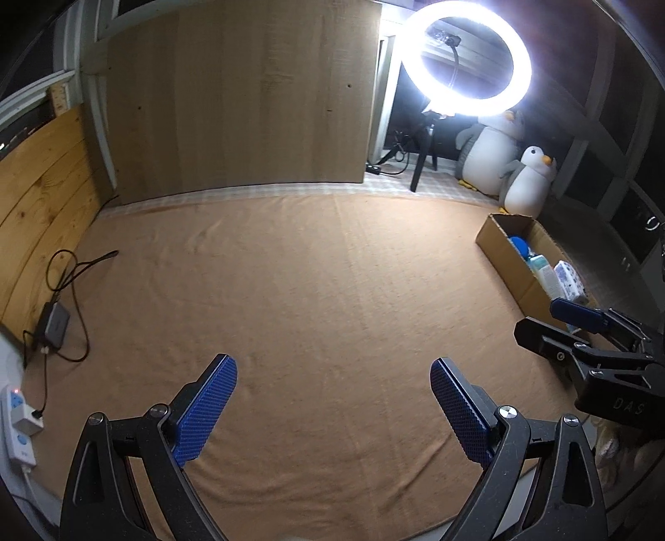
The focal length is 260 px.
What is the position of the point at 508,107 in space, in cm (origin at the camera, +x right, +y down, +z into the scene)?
(34.9, -35.3, 32.8)

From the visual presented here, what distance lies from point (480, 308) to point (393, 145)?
0.423 meters

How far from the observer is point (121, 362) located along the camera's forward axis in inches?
8.65

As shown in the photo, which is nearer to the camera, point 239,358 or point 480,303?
point 239,358

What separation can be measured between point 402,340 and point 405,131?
48.6 centimetres

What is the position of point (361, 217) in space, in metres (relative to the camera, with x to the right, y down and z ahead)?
(0.048, -0.114, 0.431)

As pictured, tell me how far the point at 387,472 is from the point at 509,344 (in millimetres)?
244

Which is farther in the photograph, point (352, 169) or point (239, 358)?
point (352, 169)

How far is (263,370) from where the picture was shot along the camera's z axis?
0.250 meters

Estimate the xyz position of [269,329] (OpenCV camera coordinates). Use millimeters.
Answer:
(-73, 52, 280)

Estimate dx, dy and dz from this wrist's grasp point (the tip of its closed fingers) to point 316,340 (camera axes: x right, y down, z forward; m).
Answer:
(-0.019, 0.028, 0.149)

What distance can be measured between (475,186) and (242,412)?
0.711 metres

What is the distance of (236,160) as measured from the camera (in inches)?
16.99

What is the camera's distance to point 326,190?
48.1cm

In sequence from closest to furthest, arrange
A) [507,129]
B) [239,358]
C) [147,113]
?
[239,358], [147,113], [507,129]

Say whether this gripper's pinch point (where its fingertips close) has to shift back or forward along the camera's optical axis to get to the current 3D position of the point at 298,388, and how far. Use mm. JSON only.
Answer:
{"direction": "forward", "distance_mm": 111}

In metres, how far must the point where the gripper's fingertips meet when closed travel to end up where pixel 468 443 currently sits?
0.082

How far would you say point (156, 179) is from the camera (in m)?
0.405

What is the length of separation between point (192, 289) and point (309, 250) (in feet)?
0.572

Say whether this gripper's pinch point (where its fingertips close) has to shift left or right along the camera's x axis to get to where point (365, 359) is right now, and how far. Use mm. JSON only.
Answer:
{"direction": "right", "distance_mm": 36}

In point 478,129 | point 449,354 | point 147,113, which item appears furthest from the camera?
point 478,129

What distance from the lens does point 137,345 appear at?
239 millimetres

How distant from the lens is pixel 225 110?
0.361 m

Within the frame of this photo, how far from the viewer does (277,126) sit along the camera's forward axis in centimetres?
40.5

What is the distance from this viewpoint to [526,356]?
28.2 centimetres

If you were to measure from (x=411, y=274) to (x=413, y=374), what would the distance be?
0.151 m

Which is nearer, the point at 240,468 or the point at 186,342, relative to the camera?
the point at 240,468
